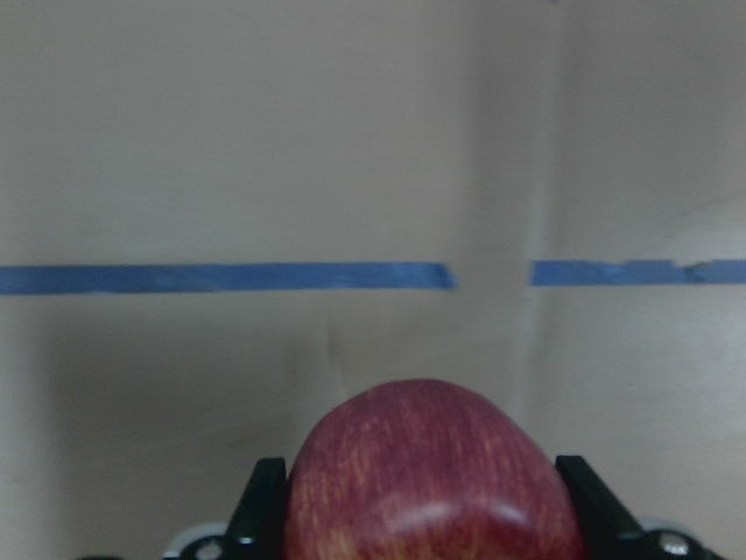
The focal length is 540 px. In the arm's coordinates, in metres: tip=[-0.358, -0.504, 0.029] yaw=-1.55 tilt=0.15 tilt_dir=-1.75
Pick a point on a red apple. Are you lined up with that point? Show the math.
Red apple: pixel (415, 471)
Going straight down, the gripper lands at: (418, 476)
Offset right in the image ~ -0.005 m
Offset up in the image ~ 0.010 m
Image right, in the arm's axes = (cos(yaw), sin(yaw)) = (cos(-1.55), sin(-1.55)) = (0.021, -1.000)
Image up, in the arm's axes = (-sin(yaw), cos(yaw)) = (1.000, 0.021)
Move = offset right * image right + offset up * image up = -0.005 * (0.021, -1.000) + 0.010 * (1.000, 0.021) = (0.010, 0.005) m
Goal = tip + move = (-0.358, -0.504) + (0.010, 0.005) = (-0.348, -0.499) m
Distance to move = sqrt(0.010**2 + 0.005**2) = 0.011 m
Lined up (within 0.02 m)? 0.011 < 0.02, so yes
